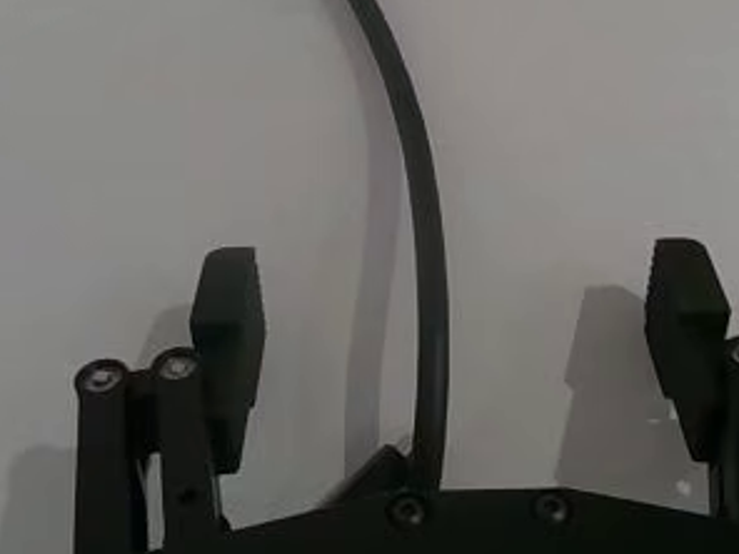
- depth reading for pixel (465, 275) (cm): 17.3
- estimated depth of pixel (378, 175) (cm): 18.2
- pixel (695, 340) depth value (cm): 14.7
